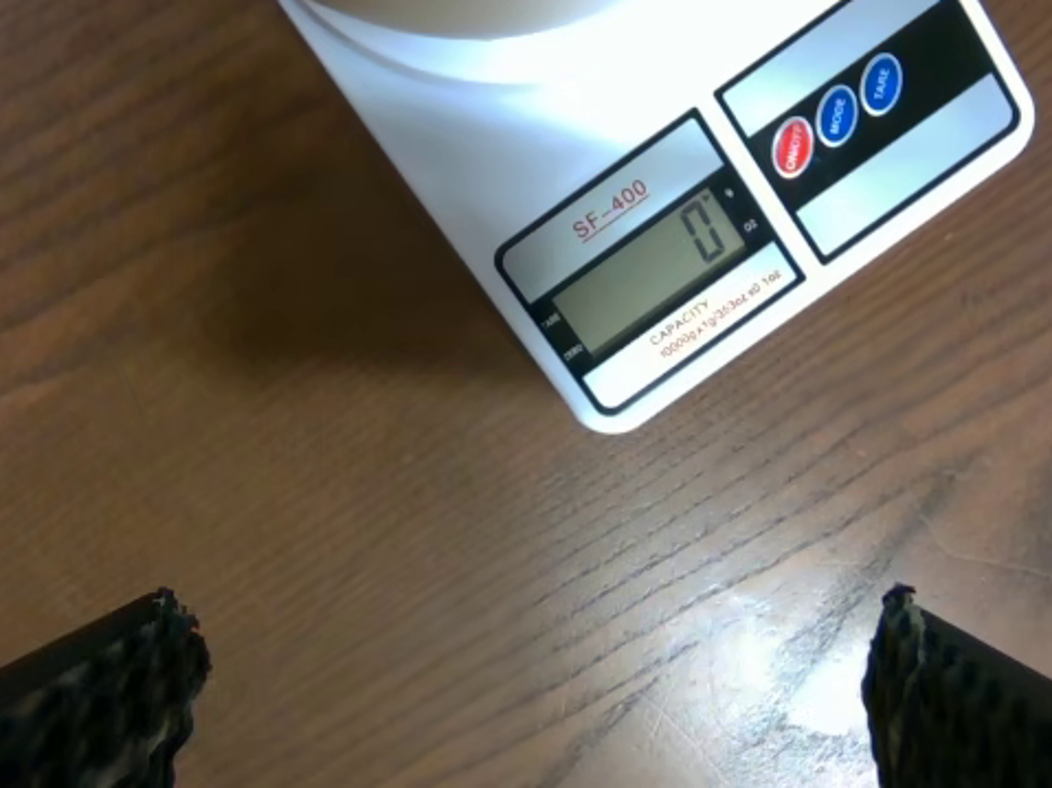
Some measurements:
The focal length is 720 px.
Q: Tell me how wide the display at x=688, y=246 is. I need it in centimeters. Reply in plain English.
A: Just about 1.9cm.
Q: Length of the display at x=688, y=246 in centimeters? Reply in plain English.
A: It comes to about 5.2cm.
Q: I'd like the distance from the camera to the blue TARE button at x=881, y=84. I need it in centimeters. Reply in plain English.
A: That's 19.0cm.
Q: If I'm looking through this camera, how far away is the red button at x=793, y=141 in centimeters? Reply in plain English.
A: 19.1cm or so.
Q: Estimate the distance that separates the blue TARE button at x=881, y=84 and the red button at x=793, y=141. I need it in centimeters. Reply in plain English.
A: I'd say 2.8cm.
